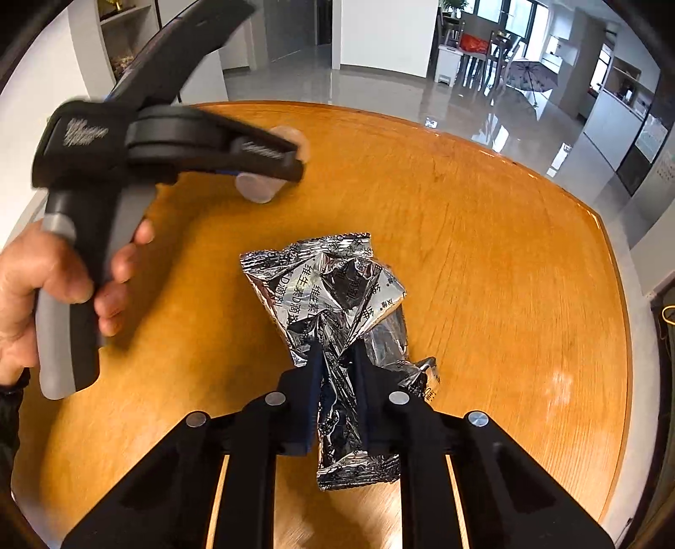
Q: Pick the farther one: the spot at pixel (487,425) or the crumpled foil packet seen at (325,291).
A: The crumpled foil packet seen at (325,291).
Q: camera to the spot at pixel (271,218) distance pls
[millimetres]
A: It's roughly 183 mm from the lens.
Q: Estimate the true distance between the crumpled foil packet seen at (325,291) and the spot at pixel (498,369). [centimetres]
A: Close to 11.4 cm.
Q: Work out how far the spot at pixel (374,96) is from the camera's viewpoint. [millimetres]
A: Estimated at 1317 mm.
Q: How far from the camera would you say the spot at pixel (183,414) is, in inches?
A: I'd say 4.6 in.
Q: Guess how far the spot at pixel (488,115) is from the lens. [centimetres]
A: The depth is 143.7 cm.
